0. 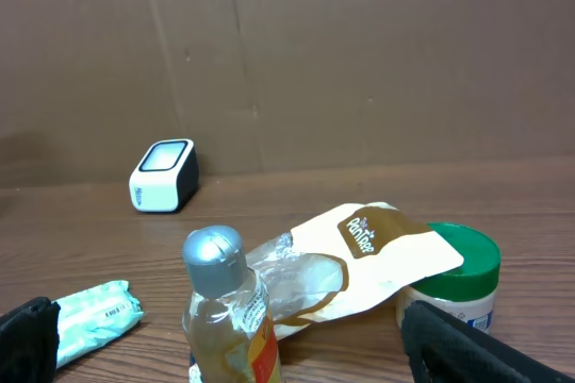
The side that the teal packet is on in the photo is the left.
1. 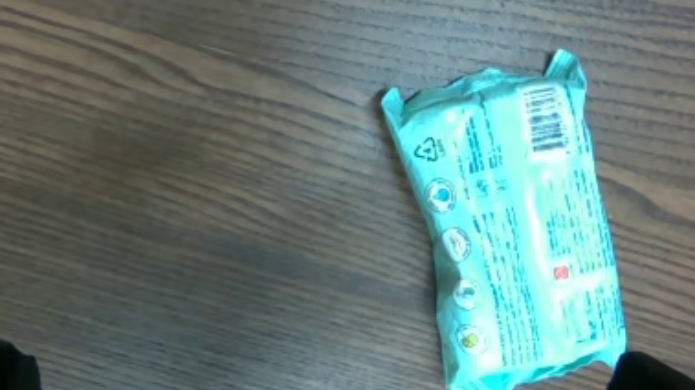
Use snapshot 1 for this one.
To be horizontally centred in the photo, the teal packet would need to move left.
